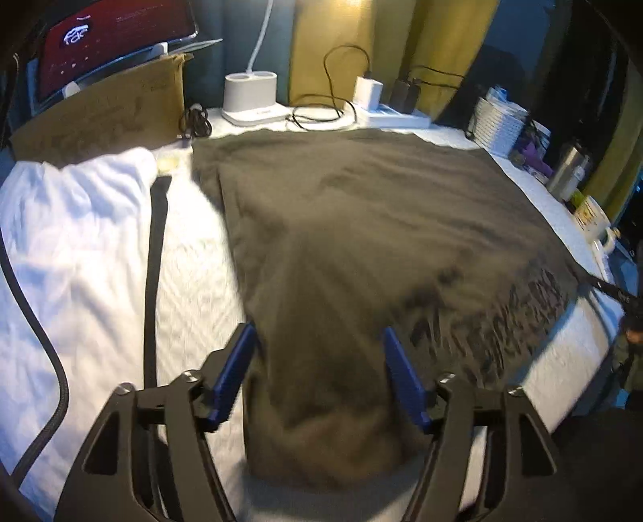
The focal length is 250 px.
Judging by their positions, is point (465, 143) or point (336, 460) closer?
point (336, 460)

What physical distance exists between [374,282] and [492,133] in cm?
53.3

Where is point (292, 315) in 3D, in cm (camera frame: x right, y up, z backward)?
(-1.6, -2.8, -13.6)

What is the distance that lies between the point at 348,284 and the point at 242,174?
0.534 feet

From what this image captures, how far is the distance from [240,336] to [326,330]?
1.99 inches

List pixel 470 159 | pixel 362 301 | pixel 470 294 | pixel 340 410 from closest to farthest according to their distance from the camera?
pixel 340 410 → pixel 362 301 → pixel 470 294 → pixel 470 159

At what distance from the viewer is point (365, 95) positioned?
359mm

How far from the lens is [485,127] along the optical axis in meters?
0.413

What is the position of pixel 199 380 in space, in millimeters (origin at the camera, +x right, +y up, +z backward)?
(-41, -39, -69)

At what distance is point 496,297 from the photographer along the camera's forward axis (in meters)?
0.194

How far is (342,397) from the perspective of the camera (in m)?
0.119

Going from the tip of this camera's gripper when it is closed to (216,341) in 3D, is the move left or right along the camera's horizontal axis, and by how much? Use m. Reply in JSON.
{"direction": "left", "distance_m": 0.067}

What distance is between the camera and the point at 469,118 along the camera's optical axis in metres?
0.452

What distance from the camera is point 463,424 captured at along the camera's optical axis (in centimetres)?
5.0

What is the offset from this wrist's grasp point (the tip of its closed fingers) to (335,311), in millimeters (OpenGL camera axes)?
(9, 8, -8)

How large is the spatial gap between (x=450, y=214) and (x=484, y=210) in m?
0.081

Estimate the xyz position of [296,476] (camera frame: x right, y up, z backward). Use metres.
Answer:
(-0.012, -0.108, -0.091)

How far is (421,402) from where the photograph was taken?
6.5 cm

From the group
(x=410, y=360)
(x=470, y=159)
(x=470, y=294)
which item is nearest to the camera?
(x=410, y=360)

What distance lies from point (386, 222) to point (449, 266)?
6.7 cm

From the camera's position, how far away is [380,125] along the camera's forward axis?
387 mm

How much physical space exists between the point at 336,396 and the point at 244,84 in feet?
1.363

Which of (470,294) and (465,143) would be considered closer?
(470,294)

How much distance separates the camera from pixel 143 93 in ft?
0.620

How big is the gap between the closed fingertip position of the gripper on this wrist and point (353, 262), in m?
0.050

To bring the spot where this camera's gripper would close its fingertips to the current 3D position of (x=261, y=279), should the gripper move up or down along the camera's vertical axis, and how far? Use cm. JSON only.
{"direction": "up", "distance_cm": 2.6}

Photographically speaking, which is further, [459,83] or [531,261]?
[459,83]
